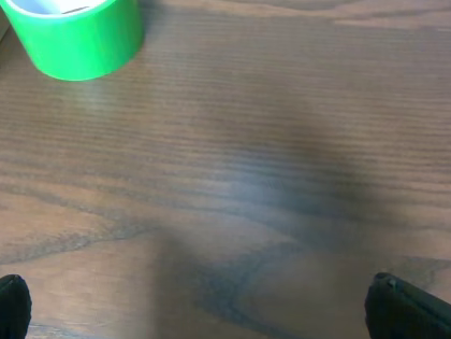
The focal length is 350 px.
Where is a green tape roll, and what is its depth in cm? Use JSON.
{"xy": [76, 25], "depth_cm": 20.8}
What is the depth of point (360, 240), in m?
0.188
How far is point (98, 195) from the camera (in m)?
0.203
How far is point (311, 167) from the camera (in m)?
0.209
